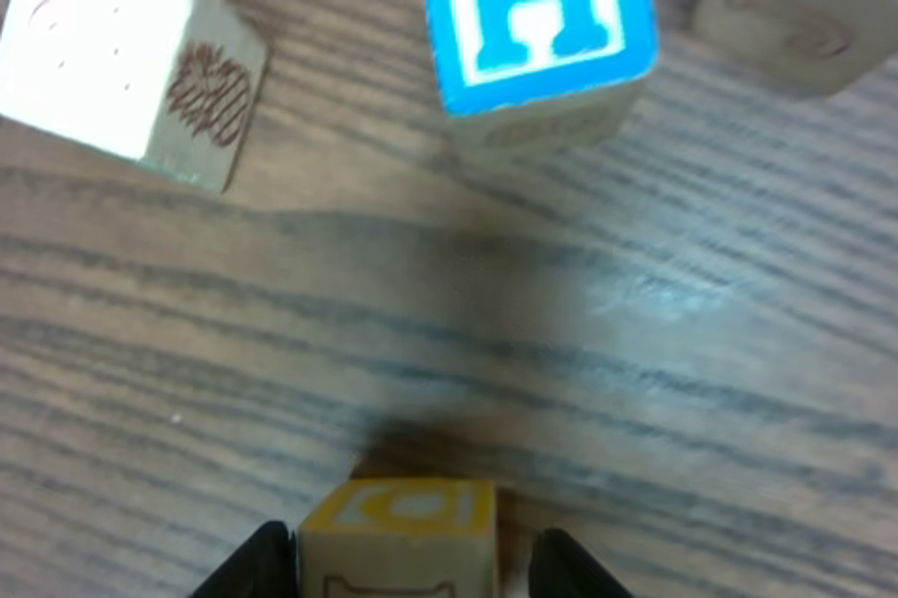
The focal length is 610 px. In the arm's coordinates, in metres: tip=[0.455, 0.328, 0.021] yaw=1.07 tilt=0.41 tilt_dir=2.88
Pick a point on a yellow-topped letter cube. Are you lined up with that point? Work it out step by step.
Yellow-topped letter cube: at (398, 516)
Where the gripper would land: (426, 558)
Gap right in the picture ≈ -0.004 m
Gap up in the picture ≈ 0.007 m
Picture right, in the arm's axes = (cos(yaw), sin(yaw)) = (cos(1.07), sin(1.07)) = (0.480, 0.877)
Picture up, in the arm's axes = (-sin(yaw), cos(yaw)) = (-0.877, 0.480)
Move = gap right * picture right + gap up * picture up = -0.004 * (0.480, 0.877) + 0.007 * (-0.877, 0.480) = (-0.008, 0.000) m
Goal = tip + move = (0.455, 0.328) + (-0.008, 0.000) = (0.447, 0.328) m
Distance to move = sqrt((-0.008)^2 + 0.000^2) = 0.008 m
Lined up (within 0.02 m)? 0.008 < 0.02, so yes
